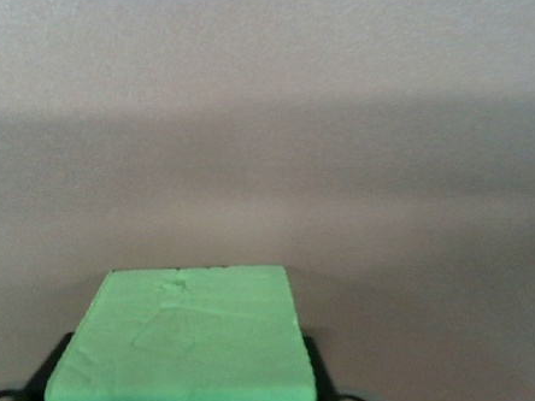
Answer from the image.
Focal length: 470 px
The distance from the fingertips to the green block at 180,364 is 5.8 cm.
